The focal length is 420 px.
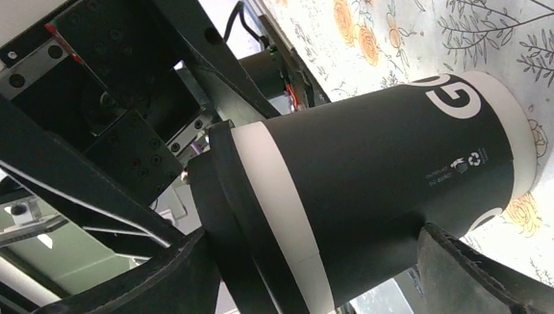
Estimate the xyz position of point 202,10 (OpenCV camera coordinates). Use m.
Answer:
(-0.035, -0.071, 0.211)

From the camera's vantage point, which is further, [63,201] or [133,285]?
[63,201]

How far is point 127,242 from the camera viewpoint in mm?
225

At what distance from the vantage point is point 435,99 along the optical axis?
0.149 meters

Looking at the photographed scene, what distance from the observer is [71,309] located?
0.074 m

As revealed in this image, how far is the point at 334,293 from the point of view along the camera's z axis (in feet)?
0.425

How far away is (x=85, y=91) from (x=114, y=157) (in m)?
0.034

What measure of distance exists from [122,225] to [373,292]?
17.52 inches

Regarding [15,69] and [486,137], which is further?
[15,69]

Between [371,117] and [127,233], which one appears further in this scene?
[127,233]

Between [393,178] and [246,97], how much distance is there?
0.323 feet

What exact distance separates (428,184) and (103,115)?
0.163 meters

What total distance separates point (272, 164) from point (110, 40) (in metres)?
0.118

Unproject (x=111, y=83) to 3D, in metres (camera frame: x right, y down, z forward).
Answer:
(-0.078, -0.035, 0.209)

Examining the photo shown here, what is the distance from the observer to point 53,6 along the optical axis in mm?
196

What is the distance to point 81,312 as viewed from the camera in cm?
7.1

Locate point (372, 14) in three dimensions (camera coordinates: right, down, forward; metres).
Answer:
(0.058, -0.086, 0.251)

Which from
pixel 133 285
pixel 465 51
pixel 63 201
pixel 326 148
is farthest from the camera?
pixel 63 201

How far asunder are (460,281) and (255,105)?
13.7 centimetres

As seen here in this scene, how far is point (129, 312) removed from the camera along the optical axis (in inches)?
2.99

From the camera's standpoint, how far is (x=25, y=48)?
192 millimetres

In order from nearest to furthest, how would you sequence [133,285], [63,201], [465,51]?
1. [133,285]
2. [465,51]
3. [63,201]

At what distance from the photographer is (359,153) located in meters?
0.134
